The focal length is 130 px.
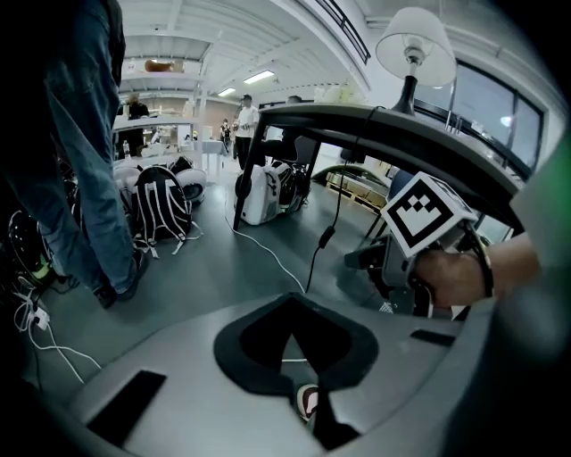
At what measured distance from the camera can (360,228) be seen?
136.9 centimetres

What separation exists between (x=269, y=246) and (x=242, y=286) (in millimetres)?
321

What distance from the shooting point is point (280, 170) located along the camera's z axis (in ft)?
3.161

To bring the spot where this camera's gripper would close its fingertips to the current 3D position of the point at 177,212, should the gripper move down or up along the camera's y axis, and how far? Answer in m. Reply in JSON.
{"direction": "up", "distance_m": 0.141}

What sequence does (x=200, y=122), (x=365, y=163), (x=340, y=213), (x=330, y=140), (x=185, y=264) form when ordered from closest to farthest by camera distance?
(x=185, y=264)
(x=330, y=140)
(x=200, y=122)
(x=340, y=213)
(x=365, y=163)

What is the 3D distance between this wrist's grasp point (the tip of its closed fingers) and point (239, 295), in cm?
55.3

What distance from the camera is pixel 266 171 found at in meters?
0.891

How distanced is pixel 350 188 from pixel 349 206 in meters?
0.476

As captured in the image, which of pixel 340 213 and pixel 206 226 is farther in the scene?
pixel 340 213

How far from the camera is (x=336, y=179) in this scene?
7.457 feet

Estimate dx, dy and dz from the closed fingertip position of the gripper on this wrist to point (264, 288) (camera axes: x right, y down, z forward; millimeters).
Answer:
(-121, 236, 497)

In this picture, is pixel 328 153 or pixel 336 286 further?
pixel 328 153

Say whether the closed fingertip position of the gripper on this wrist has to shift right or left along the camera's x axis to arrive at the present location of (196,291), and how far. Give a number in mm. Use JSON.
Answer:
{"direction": "left", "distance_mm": 419}

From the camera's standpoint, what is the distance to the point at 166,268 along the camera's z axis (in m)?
0.542

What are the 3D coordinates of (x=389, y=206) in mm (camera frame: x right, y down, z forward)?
(116, -25, 133)

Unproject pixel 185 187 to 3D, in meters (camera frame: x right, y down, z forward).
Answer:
(-0.730, -0.287, 0.802)

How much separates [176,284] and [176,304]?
0.107 m

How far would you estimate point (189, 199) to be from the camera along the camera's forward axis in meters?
0.931

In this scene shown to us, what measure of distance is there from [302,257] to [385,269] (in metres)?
0.723

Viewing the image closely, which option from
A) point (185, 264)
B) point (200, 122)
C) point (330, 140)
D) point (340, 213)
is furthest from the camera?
point (340, 213)

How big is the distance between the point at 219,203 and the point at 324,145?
2.923 metres

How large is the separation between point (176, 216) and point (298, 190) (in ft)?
3.059

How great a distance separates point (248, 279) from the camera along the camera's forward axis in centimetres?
62.6

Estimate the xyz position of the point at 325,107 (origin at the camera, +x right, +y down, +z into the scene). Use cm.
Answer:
(10.5, -34.5, 30.2)

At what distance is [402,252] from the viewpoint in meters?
0.110

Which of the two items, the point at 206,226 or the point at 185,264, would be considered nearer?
the point at 185,264

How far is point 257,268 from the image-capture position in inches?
27.40
